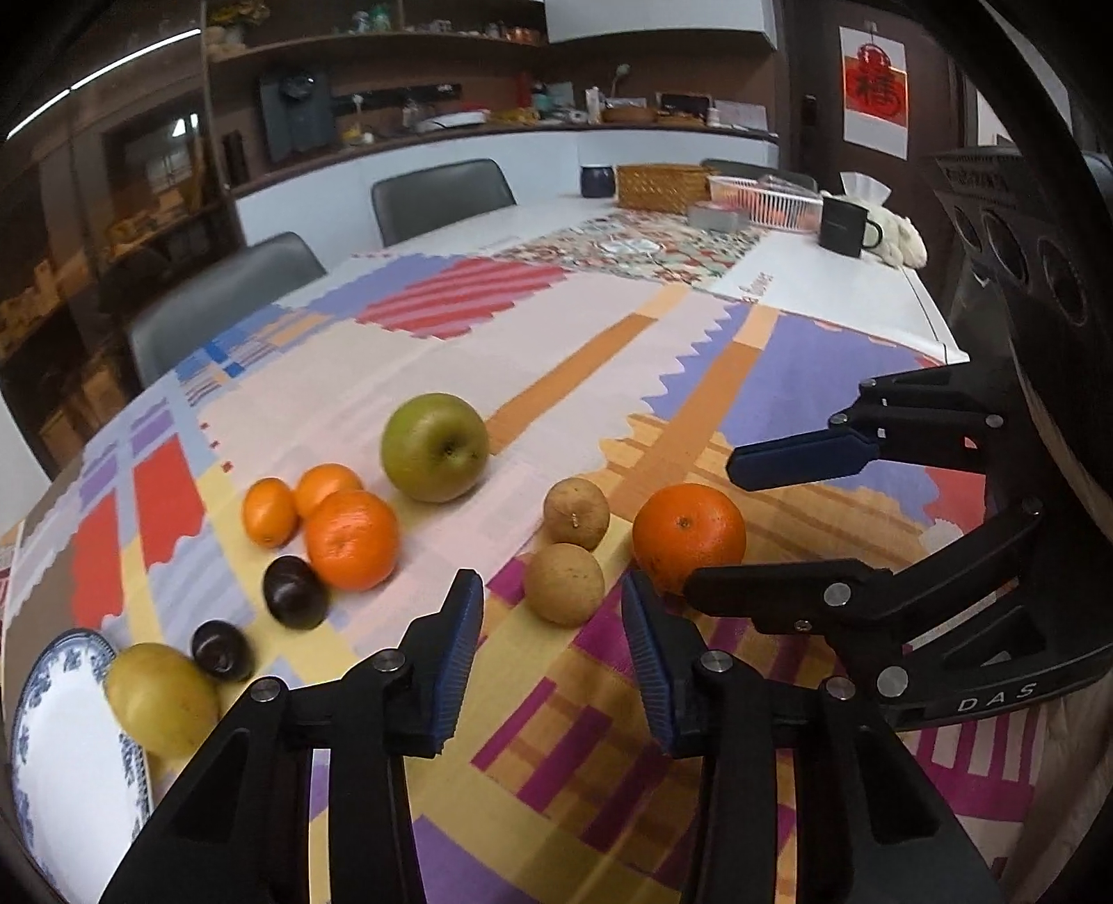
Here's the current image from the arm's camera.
The width of the green apple located at (435, 441) is forty-seven millimetres.
Of the green apple located at (435, 441) and the wicker basket located at (647, 186), the one with the larger depth is the wicker basket.
The range from the camera to the large orange located at (689, 526) is one hundred thirty-five millimetres.
The direct distance between the wicker basket located at (647, 186) and the large orange located at (689, 526) works out to eight hundred three millimetres.
